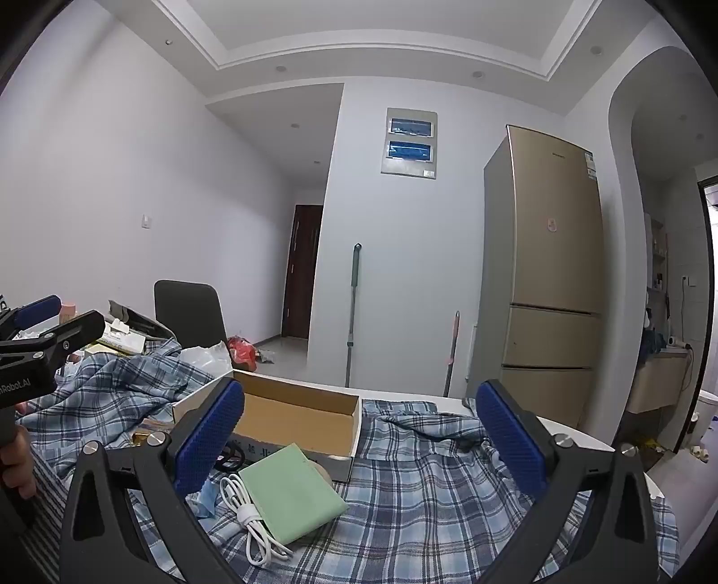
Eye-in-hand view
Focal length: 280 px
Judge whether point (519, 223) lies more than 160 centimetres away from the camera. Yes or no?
no
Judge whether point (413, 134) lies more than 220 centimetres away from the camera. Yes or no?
no
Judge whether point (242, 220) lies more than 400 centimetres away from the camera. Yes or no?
no
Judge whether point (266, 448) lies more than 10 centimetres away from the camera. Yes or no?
yes
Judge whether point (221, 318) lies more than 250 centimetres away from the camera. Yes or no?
no
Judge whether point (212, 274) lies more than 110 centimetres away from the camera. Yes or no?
yes
